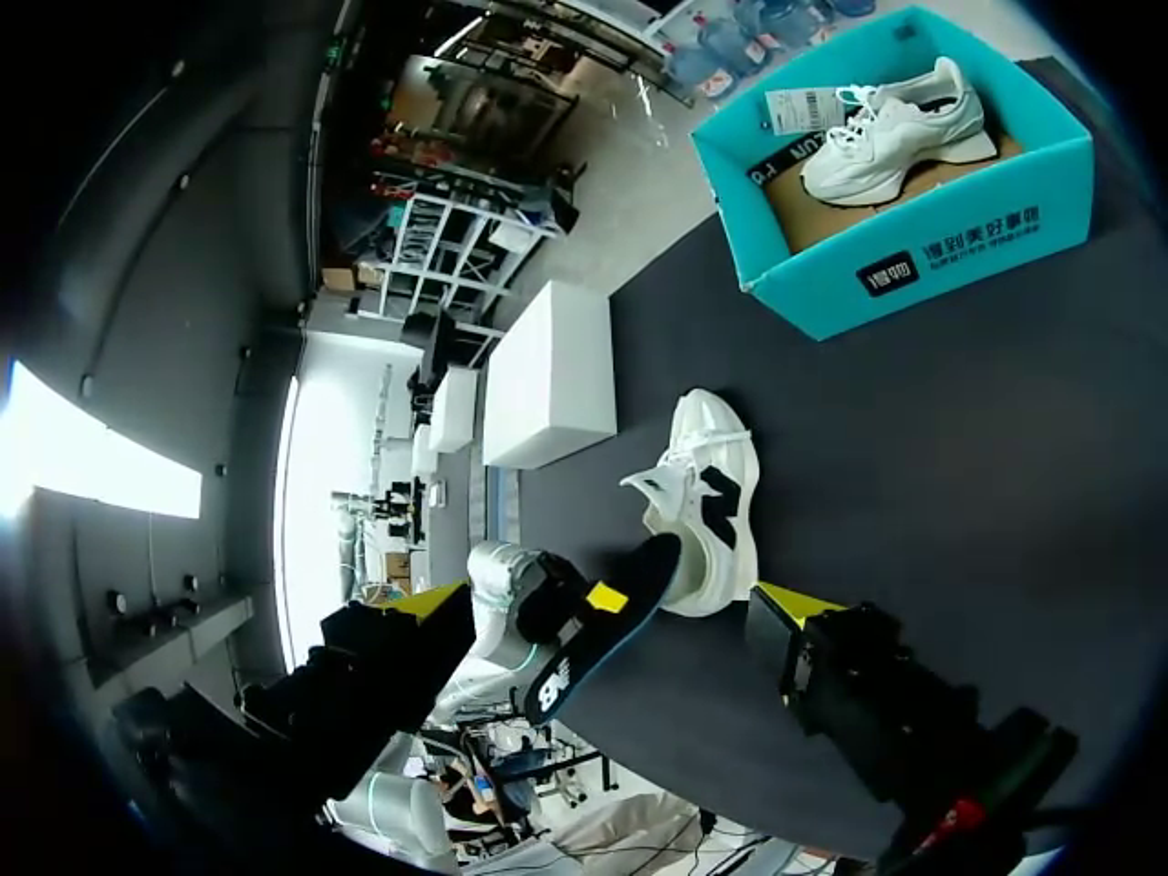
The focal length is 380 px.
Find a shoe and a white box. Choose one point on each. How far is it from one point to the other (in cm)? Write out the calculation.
Shoe: pixel (699, 488), depth ≈ 42.5 cm
White box: pixel (550, 373), depth ≈ 64.2 cm
Offset across the image ≈ 26.9 cm
Depth offset = 64.2 − 42.5 = 21.7 cm
Straight-line distance = √(offset across the image² + depth offset²) = √(26.9² + 21.7²) = 34.6 cm
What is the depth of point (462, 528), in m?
1.614
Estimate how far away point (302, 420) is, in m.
3.512
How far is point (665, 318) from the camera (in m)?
0.625
